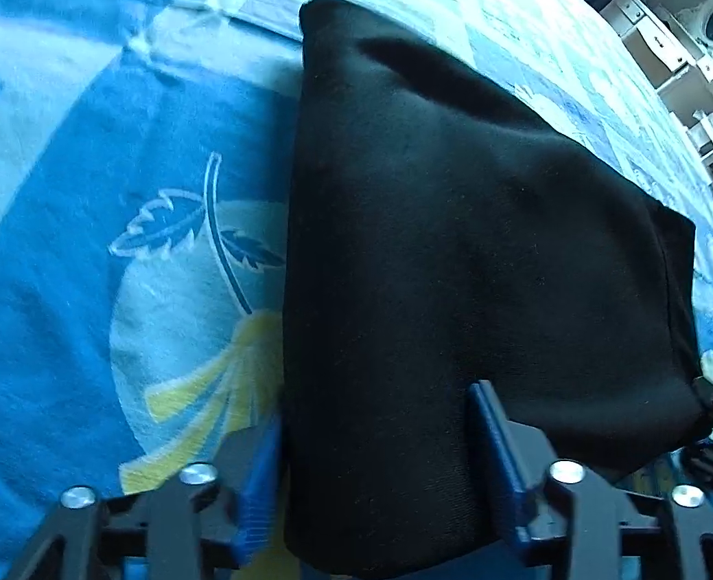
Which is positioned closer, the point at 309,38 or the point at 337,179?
the point at 337,179

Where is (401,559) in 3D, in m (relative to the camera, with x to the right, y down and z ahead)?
(0.009, 0.059, 0.079)

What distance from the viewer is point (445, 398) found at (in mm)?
104

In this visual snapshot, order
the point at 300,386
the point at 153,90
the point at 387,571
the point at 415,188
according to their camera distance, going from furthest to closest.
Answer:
the point at 153,90 → the point at 415,188 → the point at 300,386 → the point at 387,571

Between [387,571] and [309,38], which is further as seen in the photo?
[309,38]

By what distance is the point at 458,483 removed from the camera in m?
0.092

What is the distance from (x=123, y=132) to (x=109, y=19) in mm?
92

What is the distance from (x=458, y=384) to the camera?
0.359 feet

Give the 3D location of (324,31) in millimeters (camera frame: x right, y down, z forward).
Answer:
(-16, -117, 167)

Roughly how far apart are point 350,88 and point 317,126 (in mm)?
22

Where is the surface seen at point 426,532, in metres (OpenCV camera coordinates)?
(0.015, 0.054, 0.083)

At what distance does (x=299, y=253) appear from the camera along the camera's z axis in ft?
0.399

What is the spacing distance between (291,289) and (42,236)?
0.292 ft

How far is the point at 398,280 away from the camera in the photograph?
11.3cm

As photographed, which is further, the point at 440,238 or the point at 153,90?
the point at 153,90

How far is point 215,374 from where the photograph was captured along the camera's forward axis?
12.5 centimetres

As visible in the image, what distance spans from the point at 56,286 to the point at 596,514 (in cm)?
15.2

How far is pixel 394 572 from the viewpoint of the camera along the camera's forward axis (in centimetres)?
8.0

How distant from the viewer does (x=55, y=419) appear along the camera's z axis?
95 mm

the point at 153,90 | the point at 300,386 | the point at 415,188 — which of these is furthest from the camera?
the point at 153,90

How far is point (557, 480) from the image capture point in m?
0.070

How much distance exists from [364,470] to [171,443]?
2.32 inches

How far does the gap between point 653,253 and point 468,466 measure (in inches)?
8.12
